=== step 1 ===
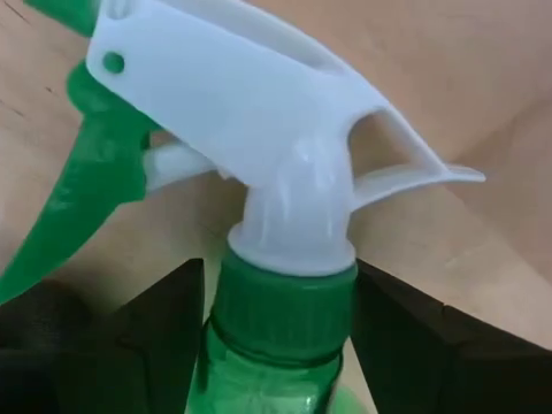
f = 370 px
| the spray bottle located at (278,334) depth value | 75 millimeters |
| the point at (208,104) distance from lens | 64 millimeters |
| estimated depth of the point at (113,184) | 69 millimeters |
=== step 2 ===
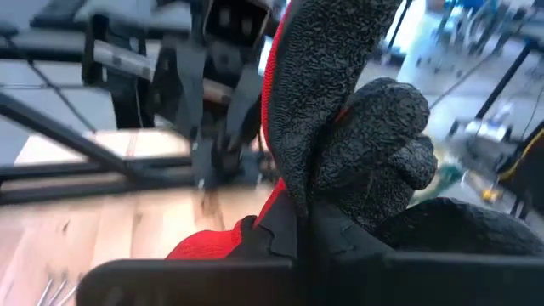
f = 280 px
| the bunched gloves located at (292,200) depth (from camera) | 92 millimeters |
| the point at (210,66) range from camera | 219 millimeters |
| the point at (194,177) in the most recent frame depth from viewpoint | 489 millimeters |
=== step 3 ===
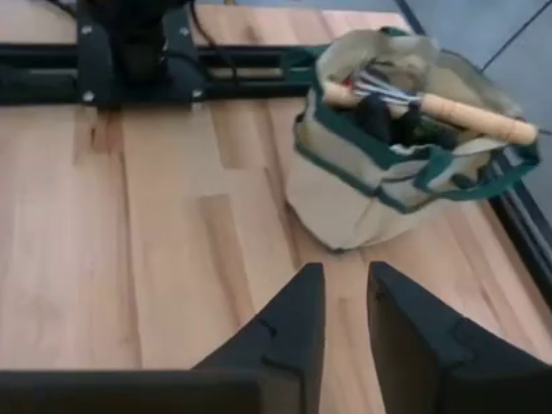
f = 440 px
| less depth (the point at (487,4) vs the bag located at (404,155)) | the bag located at (404,155) |
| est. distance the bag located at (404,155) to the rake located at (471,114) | 84 millimeters |
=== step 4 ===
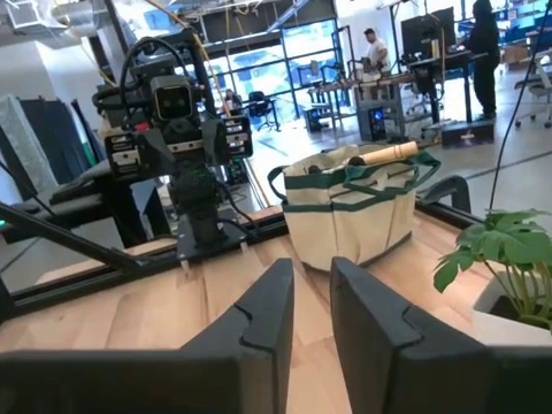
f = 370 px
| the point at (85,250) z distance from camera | 614 millimeters |
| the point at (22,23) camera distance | 4170 millimeters |
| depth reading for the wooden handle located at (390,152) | 489 millimeters |
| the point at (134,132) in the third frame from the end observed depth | 598 millimeters |
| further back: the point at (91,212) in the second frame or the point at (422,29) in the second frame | the point at (422,29) in the second frame |
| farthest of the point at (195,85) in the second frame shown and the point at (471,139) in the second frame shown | the point at (471,139) in the second frame shown |
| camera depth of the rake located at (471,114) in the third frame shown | 335 millimeters |
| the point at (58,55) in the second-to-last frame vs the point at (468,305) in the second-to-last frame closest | the point at (468,305) in the second-to-last frame |
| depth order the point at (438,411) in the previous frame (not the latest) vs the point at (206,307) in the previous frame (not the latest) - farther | the point at (206,307) in the previous frame (not the latest) |
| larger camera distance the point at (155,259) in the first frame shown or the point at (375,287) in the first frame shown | the point at (155,259) in the first frame shown |
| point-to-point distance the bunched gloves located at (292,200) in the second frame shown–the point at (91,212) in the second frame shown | 448 millimeters |
